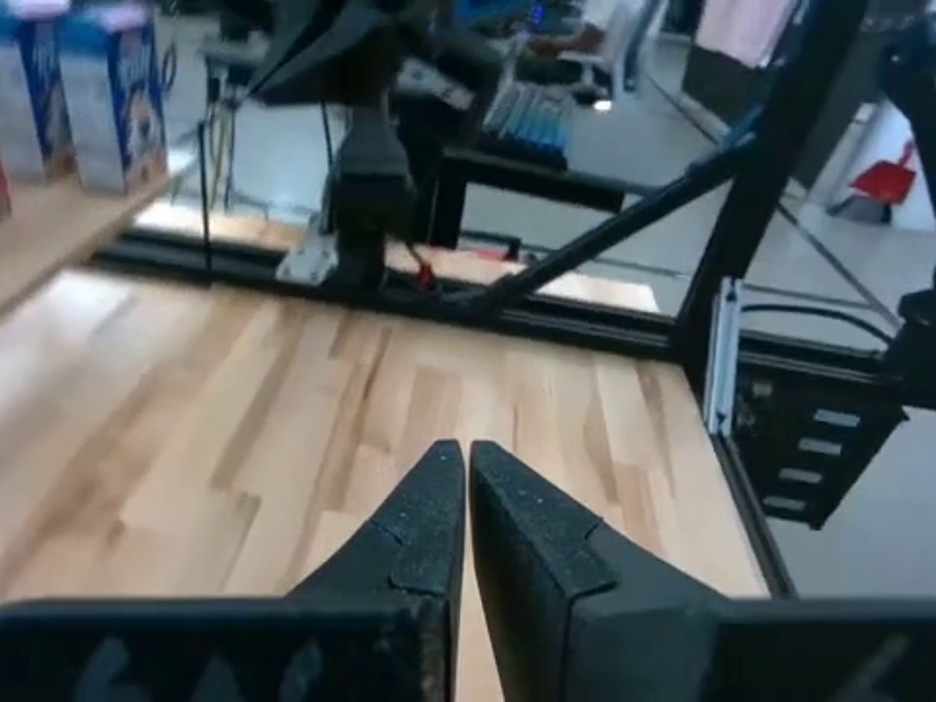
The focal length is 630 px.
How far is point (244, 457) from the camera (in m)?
0.484
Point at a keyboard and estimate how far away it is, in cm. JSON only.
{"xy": [531, 110], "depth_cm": 116.1}
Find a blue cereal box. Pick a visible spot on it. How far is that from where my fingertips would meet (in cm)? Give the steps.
Where the fingertips would meet: pixel (467, 467), depth ≈ 11.0 cm
Blue cereal box: pixel (112, 77), depth ≈ 45.0 cm
Forward = object depth − fingertip depth = 45.0 − 11.0 = 34.0 cm
Right of the fingertips ≈ -22.4 cm
Down from the fingertips ≈ -22.0 cm
Total distance = √(forward² + right² + down²) = √(34.0² + (-22.4)² + (-22.0)²) = 46.3 cm
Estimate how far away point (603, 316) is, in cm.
70.4
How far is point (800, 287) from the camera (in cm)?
304.2
